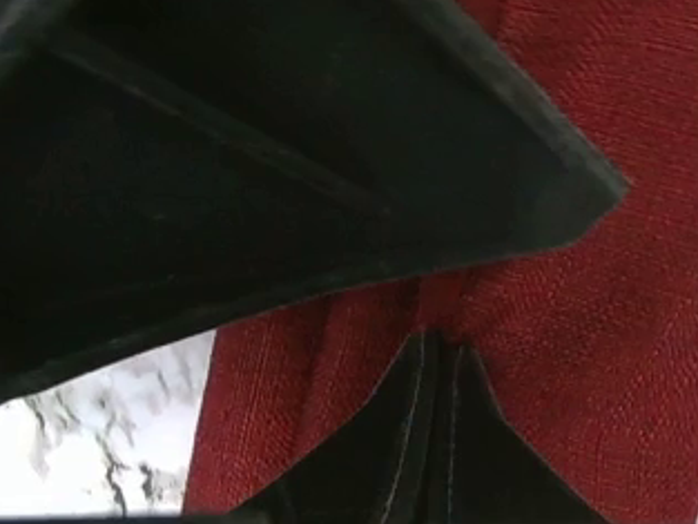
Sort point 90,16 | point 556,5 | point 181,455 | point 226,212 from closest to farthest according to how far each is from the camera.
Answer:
point 90,16, point 226,212, point 556,5, point 181,455

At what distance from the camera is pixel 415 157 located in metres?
0.10

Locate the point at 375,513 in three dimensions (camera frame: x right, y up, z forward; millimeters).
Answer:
(3, -23, 80)

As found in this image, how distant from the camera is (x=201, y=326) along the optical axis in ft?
0.34

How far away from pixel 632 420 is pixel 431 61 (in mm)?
88

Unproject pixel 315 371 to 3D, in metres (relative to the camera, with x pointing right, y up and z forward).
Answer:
(-0.006, -0.020, 0.164)

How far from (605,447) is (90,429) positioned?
0.323ft

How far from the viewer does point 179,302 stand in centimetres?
10.3

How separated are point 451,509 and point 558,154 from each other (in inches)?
1.93

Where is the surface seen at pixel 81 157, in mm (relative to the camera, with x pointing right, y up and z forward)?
(-26, 10, 91)

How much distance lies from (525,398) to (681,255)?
3.8 centimetres

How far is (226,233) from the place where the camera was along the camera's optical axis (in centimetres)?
10.2

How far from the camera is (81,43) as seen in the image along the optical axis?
0.246ft

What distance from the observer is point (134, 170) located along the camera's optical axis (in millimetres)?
94

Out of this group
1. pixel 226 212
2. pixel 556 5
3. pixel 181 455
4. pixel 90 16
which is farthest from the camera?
pixel 181 455

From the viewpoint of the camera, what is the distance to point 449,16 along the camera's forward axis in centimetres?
8.9

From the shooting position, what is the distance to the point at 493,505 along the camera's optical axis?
80 mm

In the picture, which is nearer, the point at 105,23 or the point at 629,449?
the point at 105,23

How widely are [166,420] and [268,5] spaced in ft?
0.35

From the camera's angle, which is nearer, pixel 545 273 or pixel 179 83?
pixel 179 83

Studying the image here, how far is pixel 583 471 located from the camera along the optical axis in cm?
15.7

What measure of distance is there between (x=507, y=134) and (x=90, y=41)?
0.05m

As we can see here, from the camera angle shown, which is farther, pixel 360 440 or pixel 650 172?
pixel 650 172
